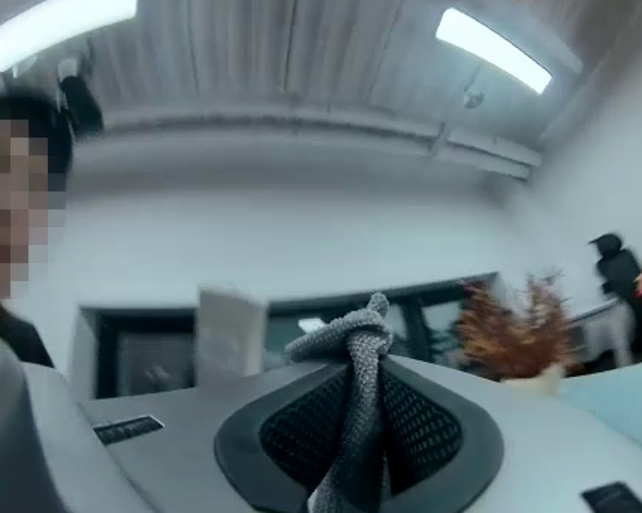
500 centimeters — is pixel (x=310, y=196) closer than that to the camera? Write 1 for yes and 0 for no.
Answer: 1
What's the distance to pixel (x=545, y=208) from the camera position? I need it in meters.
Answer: Approx. 1.922 meters.
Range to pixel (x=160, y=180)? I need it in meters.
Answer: Approx. 2.114 meters.
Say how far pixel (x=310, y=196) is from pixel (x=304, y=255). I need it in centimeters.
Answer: Approx. 62.8 centimeters.
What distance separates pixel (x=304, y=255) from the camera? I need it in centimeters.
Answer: Approx. 194.1 centimeters.
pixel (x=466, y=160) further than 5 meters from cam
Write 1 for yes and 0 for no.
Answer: 0
